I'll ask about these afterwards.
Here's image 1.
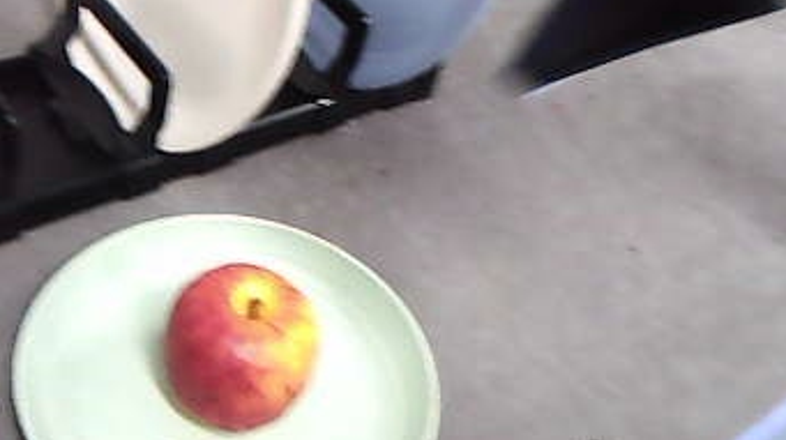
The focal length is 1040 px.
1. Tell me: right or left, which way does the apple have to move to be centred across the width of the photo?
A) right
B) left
A
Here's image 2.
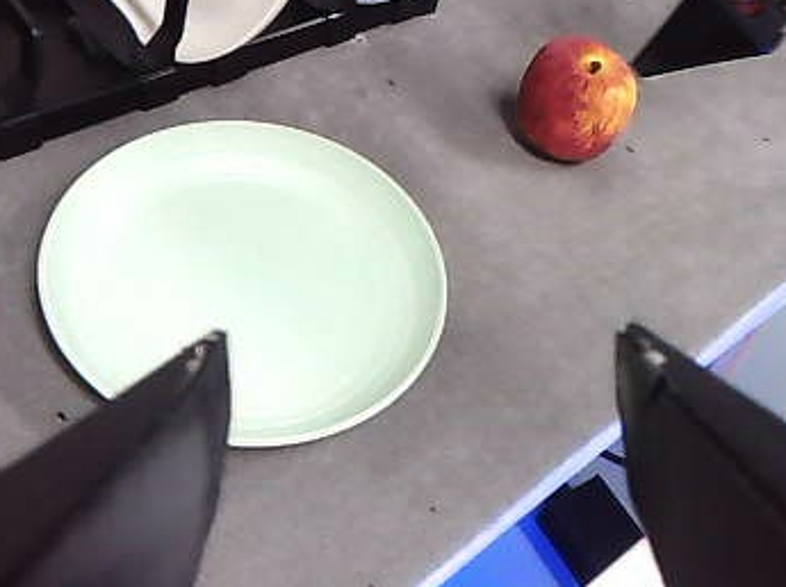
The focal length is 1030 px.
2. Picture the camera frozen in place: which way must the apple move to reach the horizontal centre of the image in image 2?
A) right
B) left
B
